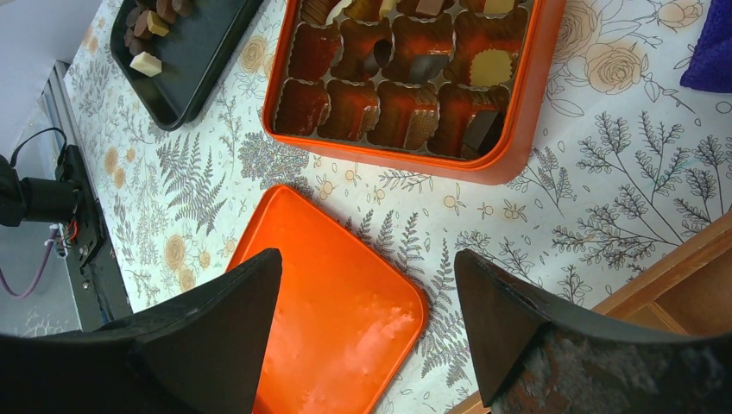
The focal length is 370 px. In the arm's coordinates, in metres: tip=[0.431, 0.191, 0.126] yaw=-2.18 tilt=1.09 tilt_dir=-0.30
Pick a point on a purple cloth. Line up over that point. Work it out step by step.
Purple cloth: at (708, 75)
Spot straight below the gripper: (461, 258)
Error right in the picture ≈ 0.131 m
Error up in the picture ≈ 0.085 m
Picture right, in the arm's axes = (cos(yaw), sin(yaw)) = (cos(-2.18), sin(-2.18)) = (-0.572, -0.820)
Picture up, in the arm's axes = (-sin(yaw), cos(yaw)) = (0.820, -0.572)
Move = error right × picture right + error up × picture up = 0.131 × (-0.572, -0.820) + 0.085 × (0.820, -0.572) = (-0.005, -0.156) m
Target = tip + move = (0.431, 0.191) + (-0.005, -0.156) = (0.426, 0.035) m
Length of the move = √((-0.005)² + (-0.156)²) = 0.156 m
Lined up already (within 0.02 m)? 0.156 ≥ 0.02, so no
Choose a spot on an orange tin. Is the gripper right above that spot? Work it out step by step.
Orange tin: at (346, 111)
Spot straight below the gripper: (461, 258)
Error right in the picture ≈ -0.076 m
Error up in the picture ≈ 0.110 m
Picture right, in the arm's axes = (cos(yaw), sin(yaw)) = (cos(-2.18), sin(-2.18)) = (-0.572, -0.820)
Picture up, in the arm's axes = (-sin(yaw), cos(yaw)) = (0.820, -0.572)
Move = error right × picture right + error up × picture up = -0.076 × (-0.572, -0.820) + 0.110 × (0.820, -0.572) = (0.134, -0.001) m
Target = tip + move = (0.431, 0.191) + (0.134, -0.001) = (0.565, 0.190) m
Length of the move = √(0.134² + (-0.001)²) = 0.134 m
Lined up (within 0.02 m)? 0.134 ≥ 0.02, so no
